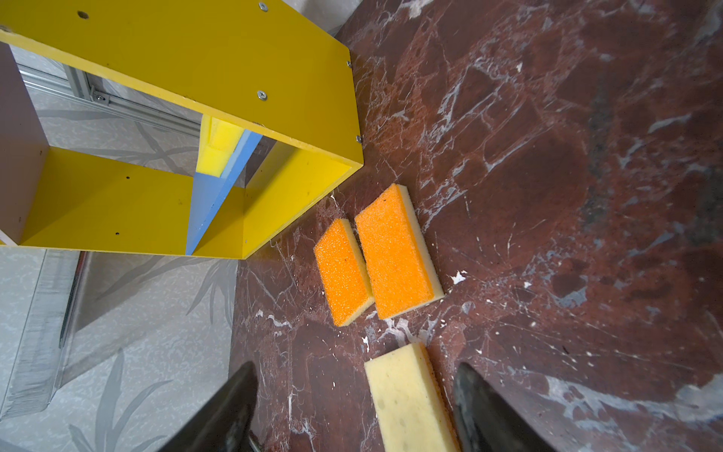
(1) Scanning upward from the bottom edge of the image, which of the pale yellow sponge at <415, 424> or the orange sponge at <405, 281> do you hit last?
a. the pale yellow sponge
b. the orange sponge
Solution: b
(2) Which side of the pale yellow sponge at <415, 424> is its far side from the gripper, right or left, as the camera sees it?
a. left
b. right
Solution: b
